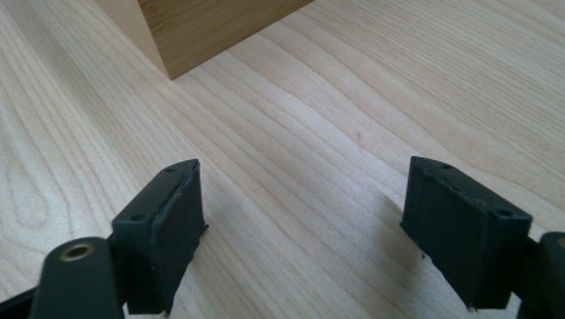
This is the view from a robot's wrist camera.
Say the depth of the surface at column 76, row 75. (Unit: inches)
5.4 in.
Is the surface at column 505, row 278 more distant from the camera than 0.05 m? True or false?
True.
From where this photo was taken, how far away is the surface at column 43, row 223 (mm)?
103 mm.
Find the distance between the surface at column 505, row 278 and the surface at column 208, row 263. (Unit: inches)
3.0 in.
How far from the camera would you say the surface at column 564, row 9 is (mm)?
162 mm.
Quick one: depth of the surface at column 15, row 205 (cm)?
10.6 cm.
